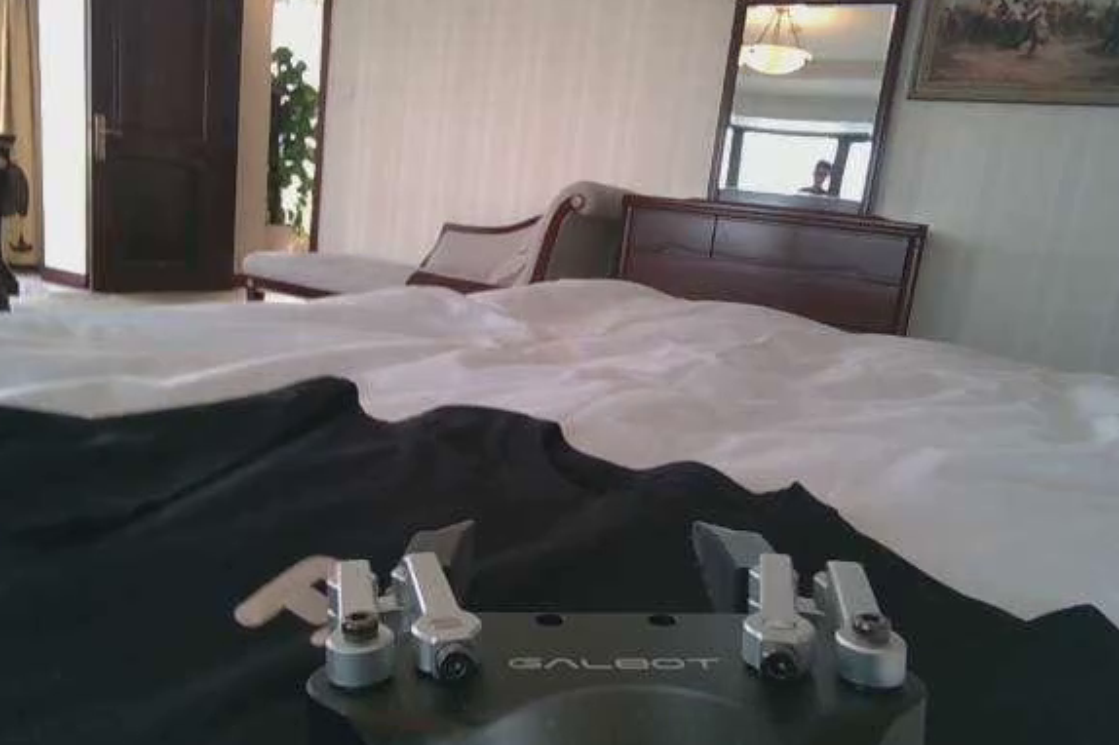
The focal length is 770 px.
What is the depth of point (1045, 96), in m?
2.822
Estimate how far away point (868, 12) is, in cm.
301.7
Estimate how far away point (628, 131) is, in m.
3.575
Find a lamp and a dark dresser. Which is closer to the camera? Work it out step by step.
Lamp: at (769, 55), depth ≈ 321.1 cm
Dark dresser: at (843, 270), depth ≈ 278.5 cm
Comparison: 278.5 < 321.1
Closer: dark dresser
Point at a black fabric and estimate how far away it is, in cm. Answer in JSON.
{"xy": [106, 699], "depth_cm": 23.1}
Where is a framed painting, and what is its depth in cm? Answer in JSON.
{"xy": [1041, 16], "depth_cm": 279.5}
